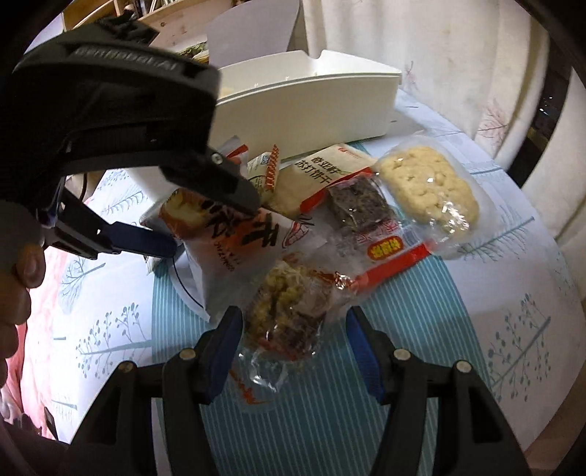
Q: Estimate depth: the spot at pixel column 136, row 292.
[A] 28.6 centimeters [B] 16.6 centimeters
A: [B] 16.6 centimeters
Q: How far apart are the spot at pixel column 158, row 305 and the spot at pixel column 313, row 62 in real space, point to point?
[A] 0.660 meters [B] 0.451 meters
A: [B] 0.451 meters
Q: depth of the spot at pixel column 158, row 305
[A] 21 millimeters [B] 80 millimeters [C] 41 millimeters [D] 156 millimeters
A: [D] 156 millimeters
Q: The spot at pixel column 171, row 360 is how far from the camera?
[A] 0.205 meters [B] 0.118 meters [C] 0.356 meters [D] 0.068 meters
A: [D] 0.068 meters
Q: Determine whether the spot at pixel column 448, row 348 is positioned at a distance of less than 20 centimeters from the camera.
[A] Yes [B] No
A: [A] Yes
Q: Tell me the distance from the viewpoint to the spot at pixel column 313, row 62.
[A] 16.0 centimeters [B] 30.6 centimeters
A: [B] 30.6 centimeters
